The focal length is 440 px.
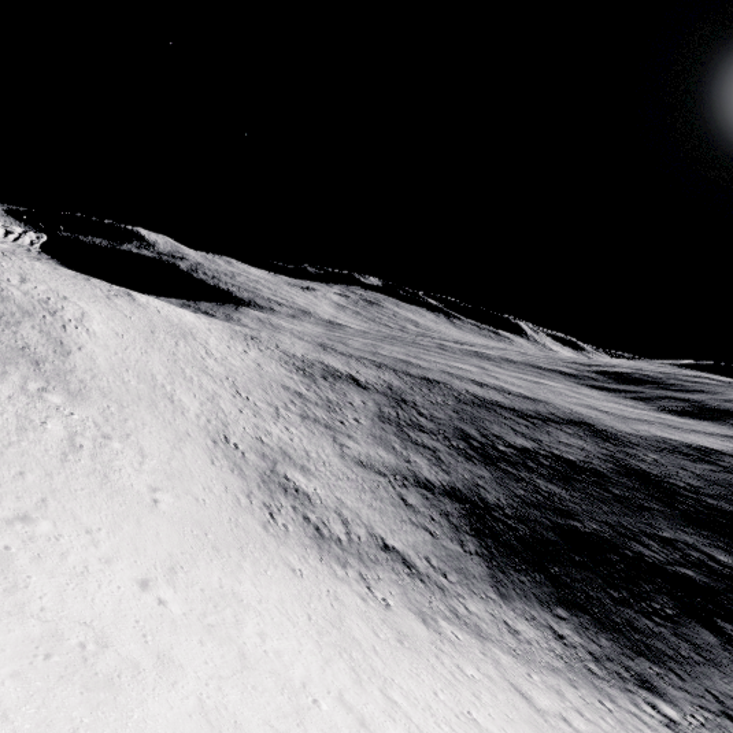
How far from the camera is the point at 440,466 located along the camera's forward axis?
50.8 metres

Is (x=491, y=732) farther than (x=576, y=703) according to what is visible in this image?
No

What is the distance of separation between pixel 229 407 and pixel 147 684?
104 feet

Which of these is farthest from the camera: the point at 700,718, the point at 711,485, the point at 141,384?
the point at 711,485

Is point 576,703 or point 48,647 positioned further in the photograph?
point 576,703

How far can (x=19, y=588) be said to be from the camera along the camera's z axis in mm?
11630

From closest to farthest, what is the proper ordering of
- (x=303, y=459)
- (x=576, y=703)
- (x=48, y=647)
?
(x=48, y=647) < (x=576, y=703) < (x=303, y=459)

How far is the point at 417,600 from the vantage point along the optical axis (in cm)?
2911

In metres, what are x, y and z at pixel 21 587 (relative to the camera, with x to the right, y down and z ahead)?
(-9.73, 6.24, 11.71)

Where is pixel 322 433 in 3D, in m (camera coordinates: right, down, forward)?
(-4.85, 7.36, 47.04)

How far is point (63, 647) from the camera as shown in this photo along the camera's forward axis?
1040 cm

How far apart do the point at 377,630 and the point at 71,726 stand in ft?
58.4

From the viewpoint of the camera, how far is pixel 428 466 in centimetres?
4980

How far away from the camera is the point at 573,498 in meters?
51.2

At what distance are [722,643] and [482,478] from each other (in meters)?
22.8

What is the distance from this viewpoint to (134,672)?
1097 cm

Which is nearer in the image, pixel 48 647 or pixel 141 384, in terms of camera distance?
pixel 48 647

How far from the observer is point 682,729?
2518 cm

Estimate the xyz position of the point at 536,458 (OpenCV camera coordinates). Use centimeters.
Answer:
(2256, 1246, 6026)

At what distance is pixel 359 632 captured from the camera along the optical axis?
73.2ft

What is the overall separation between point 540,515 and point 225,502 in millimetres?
33275

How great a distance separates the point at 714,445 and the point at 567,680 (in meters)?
73.4

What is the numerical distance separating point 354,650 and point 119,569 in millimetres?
11094
